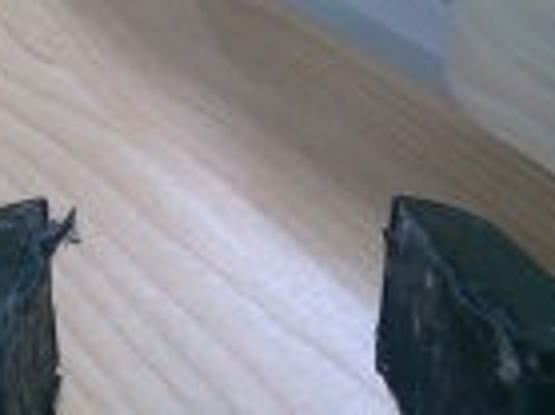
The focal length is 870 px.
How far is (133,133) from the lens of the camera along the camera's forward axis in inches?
8.62

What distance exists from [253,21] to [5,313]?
0.564ft

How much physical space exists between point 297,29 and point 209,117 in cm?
3.5

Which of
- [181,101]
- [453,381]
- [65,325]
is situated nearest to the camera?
[453,381]

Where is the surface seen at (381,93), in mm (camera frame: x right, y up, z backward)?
(24, 27, -216)

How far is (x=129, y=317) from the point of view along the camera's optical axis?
18.8 centimetres

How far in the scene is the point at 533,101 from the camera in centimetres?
15.6

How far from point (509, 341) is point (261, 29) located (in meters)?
0.169

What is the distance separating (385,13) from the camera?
0.215 meters

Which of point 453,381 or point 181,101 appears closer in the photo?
point 453,381

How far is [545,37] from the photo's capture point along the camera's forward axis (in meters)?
0.147

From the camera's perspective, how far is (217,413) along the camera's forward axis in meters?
0.174

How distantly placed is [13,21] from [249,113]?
8.4 cm

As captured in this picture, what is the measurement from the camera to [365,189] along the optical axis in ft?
0.658

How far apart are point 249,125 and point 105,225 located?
0.043m

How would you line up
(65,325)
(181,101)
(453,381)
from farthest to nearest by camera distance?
(181,101) > (65,325) > (453,381)

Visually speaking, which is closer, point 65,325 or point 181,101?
point 65,325

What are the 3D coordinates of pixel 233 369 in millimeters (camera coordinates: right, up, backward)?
(-10, -33, -179)

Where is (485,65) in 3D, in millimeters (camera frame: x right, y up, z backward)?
(36, 25, -162)

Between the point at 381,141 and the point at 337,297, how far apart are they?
42 mm

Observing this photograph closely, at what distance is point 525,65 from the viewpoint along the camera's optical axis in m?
0.153

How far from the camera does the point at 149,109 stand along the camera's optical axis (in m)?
0.223
